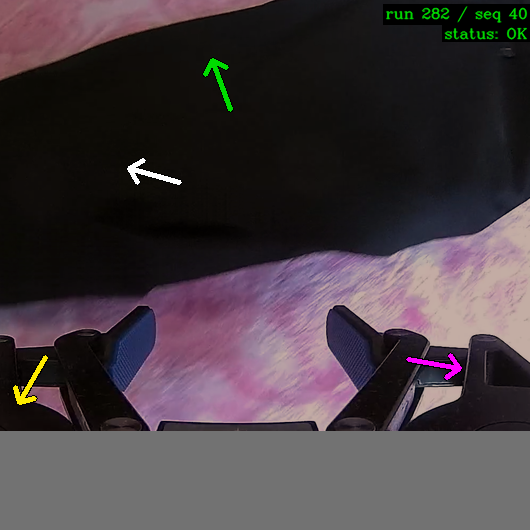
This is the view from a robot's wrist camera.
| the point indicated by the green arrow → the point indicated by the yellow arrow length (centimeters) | 26 |
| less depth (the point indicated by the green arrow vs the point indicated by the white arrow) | point indicated by the white arrow |
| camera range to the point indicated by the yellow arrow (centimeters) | 6 |
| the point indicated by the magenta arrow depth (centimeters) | 8 |
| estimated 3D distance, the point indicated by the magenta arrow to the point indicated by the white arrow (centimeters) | 21 |
